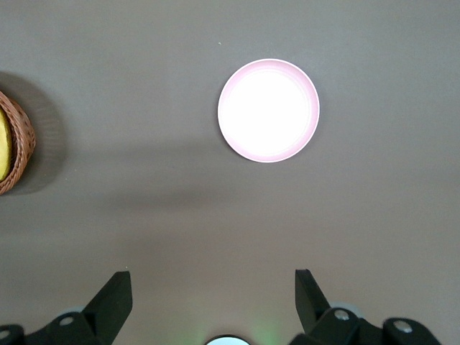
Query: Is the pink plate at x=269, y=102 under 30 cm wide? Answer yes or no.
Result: Yes
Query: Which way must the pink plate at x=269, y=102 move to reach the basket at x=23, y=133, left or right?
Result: left
